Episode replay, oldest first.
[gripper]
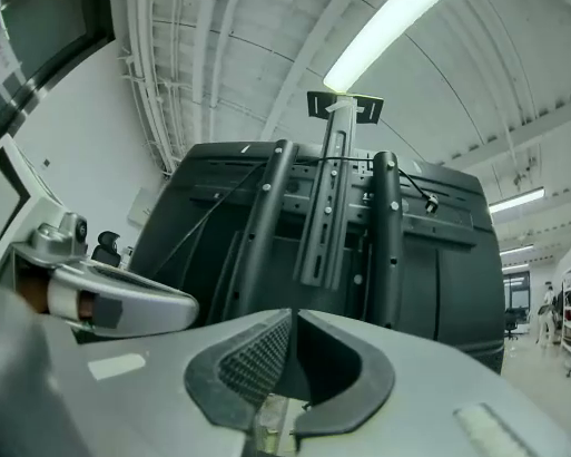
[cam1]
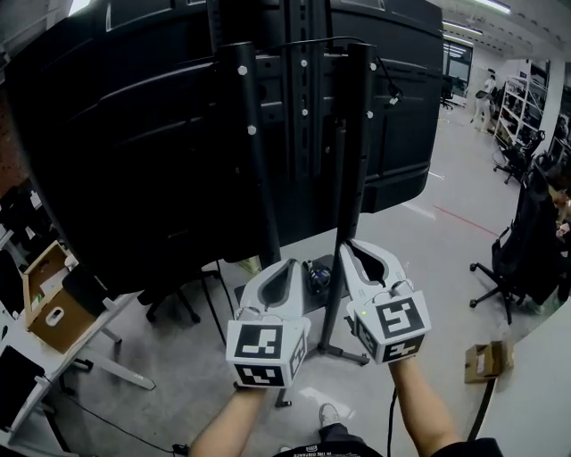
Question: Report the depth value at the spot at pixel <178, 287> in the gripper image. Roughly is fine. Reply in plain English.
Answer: The camera is 37 cm from the spot at pixel <178, 287> in the gripper image.

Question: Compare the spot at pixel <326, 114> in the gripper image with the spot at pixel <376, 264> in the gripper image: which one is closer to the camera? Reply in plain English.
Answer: The spot at pixel <376, 264> in the gripper image is the nearer one.

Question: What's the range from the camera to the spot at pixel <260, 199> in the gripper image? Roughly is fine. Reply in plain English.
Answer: The camera is 28 cm from the spot at pixel <260, 199> in the gripper image.

